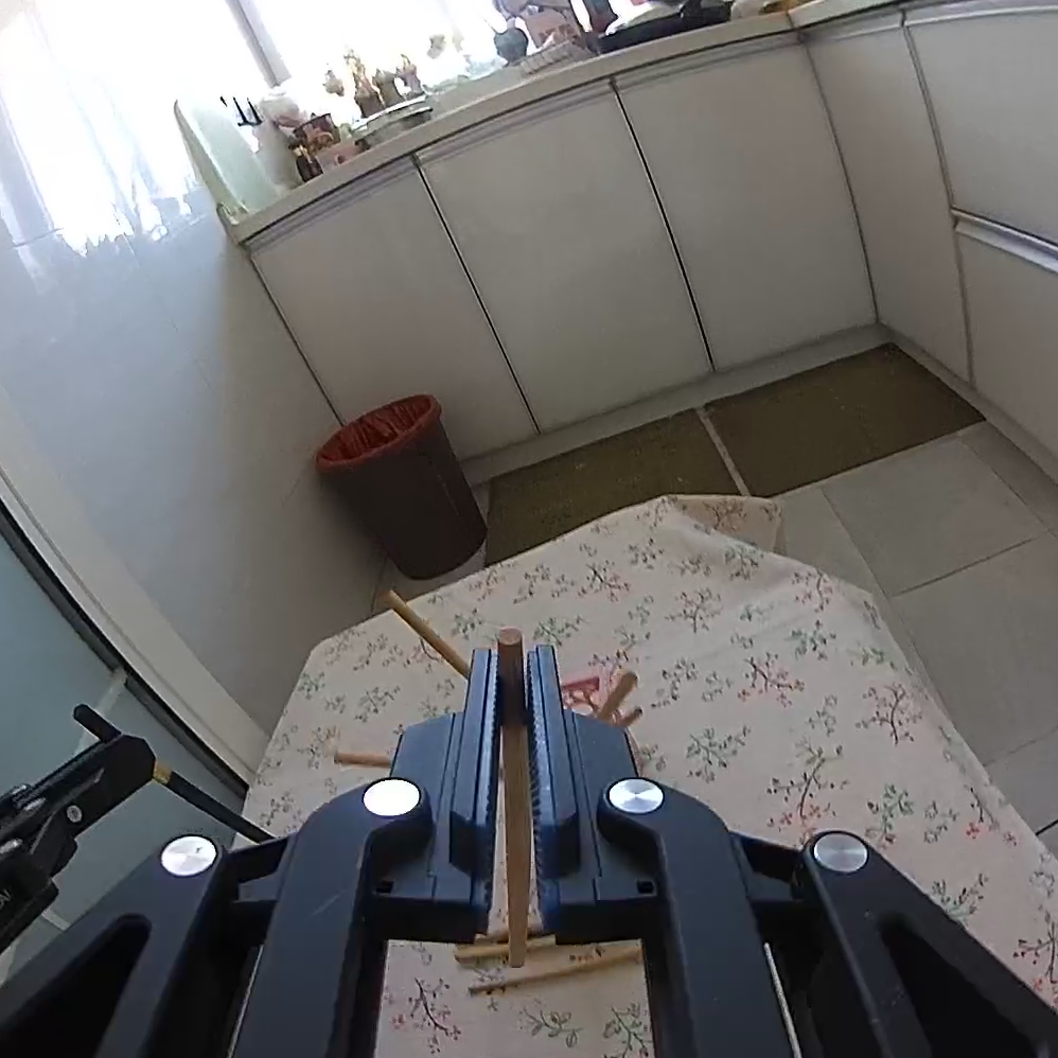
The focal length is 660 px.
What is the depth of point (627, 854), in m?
0.07
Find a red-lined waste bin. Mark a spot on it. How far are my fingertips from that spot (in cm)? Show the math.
Where the fingertips would meet: pixel (520, 691), depth ≈ 12.9 cm
Red-lined waste bin: pixel (392, 468), depth ≈ 115.2 cm
Ahead = object depth − fingertip depth = 115.2 − 12.9 = 102.3 cm
Right of the fingertips ≈ -21.9 cm
Down from the fingertips ≈ -11.3 cm
Distance = √(ahead² + right² + down²) = √(102.3² + (-21.9)² + (-11.3)²) = 105.2 cm
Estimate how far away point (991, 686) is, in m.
0.61
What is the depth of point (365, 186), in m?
1.13
